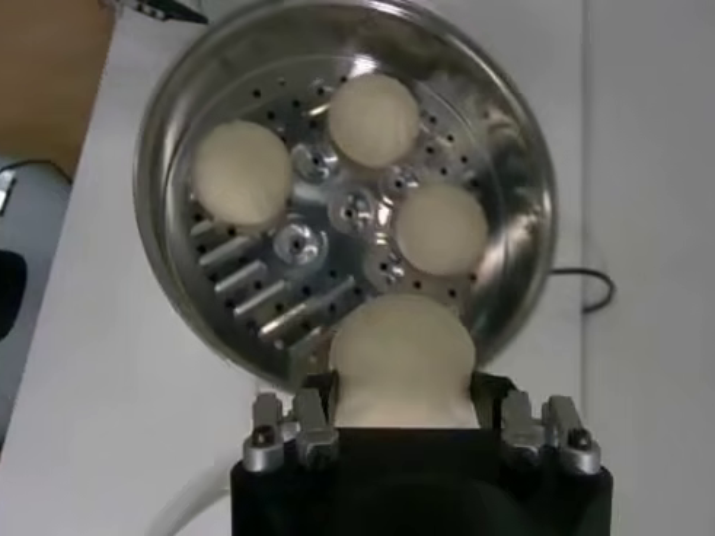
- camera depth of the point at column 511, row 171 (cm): 38.1
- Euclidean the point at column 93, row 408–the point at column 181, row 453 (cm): 9.2
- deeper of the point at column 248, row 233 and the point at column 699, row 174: point at column 699, row 174
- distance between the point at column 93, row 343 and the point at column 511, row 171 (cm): 42.1
